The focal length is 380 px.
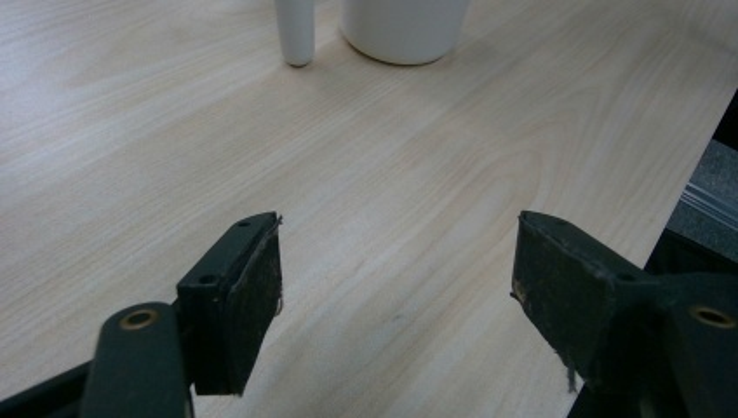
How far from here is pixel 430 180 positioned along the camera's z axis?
0.167 meters

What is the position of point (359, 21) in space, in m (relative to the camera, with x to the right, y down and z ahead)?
(-0.005, -0.099, 0.198)

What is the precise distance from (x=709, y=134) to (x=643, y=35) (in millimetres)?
100

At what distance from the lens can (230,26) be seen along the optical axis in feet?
0.716

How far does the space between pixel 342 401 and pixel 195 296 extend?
0.224ft

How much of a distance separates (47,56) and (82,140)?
0.220ft

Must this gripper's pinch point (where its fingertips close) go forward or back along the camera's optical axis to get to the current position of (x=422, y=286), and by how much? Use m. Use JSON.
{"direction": "forward", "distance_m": 0.024}

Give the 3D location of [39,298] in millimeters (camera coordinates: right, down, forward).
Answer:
(-107, 29, 121)

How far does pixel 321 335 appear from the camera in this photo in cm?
12.4

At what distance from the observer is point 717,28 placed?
0.922 ft

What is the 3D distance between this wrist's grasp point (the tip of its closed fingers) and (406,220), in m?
0.040

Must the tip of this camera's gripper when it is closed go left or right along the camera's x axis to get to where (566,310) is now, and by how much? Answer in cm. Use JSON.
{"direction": "right", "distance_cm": 3.0}

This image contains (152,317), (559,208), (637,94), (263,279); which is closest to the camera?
(152,317)

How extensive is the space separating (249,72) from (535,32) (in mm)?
187

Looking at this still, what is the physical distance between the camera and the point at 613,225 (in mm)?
163

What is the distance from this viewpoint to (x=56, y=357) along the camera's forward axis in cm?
11.2

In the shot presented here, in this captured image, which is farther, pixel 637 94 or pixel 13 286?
pixel 637 94

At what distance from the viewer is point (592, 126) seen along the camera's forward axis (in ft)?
0.658

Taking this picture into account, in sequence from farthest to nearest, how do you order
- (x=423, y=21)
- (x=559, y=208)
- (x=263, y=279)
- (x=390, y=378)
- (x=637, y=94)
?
(x=637, y=94)
(x=423, y=21)
(x=559, y=208)
(x=390, y=378)
(x=263, y=279)

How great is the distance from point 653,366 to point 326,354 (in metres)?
0.087

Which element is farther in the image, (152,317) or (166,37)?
(166,37)

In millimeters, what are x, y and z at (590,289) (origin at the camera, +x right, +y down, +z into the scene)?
(40, 15, 69)

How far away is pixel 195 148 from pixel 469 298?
0.423 ft

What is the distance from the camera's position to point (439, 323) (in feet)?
0.428

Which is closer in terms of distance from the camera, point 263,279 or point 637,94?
point 263,279

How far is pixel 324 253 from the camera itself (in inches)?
5.56

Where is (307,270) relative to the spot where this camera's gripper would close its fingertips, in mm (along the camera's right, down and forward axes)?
(-32, 15, 23)
